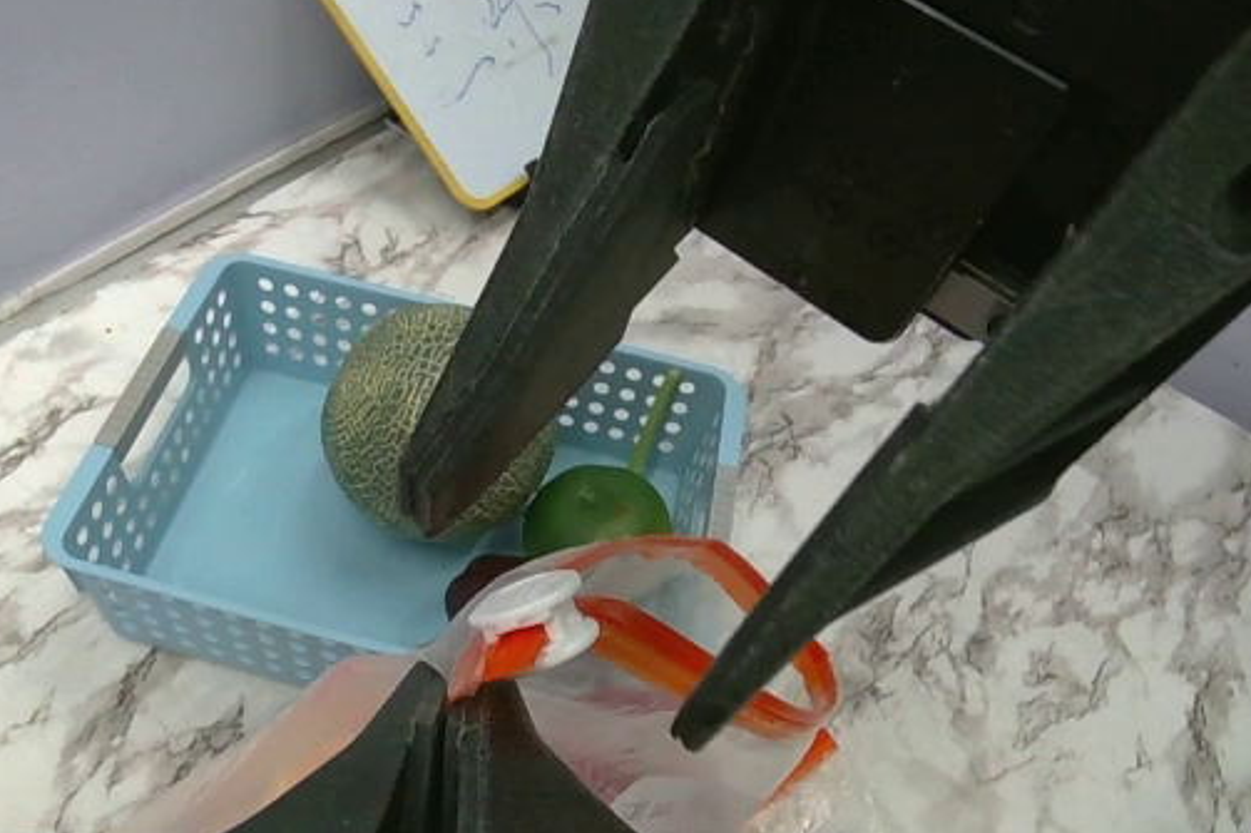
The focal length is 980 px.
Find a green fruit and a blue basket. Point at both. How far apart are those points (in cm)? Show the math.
Green fruit: at (590, 503), depth ≈ 48.7 cm
Blue basket: at (215, 543), depth ≈ 52.1 cm
Gap across the image ≈ 19.9 cm
Depth gap = 52.1 - 48.7 = 3.4 cm
Distance = √(gap across the image² + depth gap²) = √(19.9² + 3.4²) = 20.2 cm
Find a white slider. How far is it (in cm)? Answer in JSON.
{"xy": [540, 598], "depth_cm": 13.9}
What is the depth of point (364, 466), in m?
0.46
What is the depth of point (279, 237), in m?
0.66
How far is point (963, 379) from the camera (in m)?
0.10
